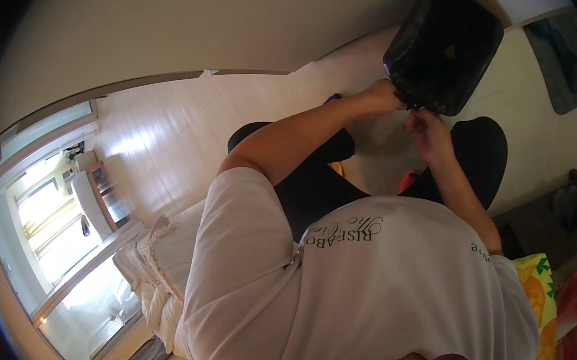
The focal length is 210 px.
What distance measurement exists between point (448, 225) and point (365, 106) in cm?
21.3

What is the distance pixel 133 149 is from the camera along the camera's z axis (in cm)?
141.3

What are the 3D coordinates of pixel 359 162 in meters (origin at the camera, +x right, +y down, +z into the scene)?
(0.255, -0.066, 0.737)

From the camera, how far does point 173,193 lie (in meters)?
1.42

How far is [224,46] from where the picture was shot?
558 mm

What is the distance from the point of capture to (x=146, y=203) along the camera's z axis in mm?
1677

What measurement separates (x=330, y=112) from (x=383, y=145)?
45.6 cm

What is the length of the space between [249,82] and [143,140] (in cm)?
102.1

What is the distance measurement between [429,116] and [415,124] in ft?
0.19

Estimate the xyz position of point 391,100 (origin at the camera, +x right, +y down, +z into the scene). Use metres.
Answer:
(0.171, -0.135, 0.310)

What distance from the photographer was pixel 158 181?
1429 mm

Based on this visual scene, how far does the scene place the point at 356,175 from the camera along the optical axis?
76.3cm

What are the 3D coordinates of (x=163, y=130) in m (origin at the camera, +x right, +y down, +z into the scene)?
(-0.780, -0.313, 1.136)

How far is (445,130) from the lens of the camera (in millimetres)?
290

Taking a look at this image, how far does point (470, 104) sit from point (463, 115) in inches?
1.86

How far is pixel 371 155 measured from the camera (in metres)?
0.71

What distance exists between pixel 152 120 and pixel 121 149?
756 mm

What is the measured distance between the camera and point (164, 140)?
1.17 metres
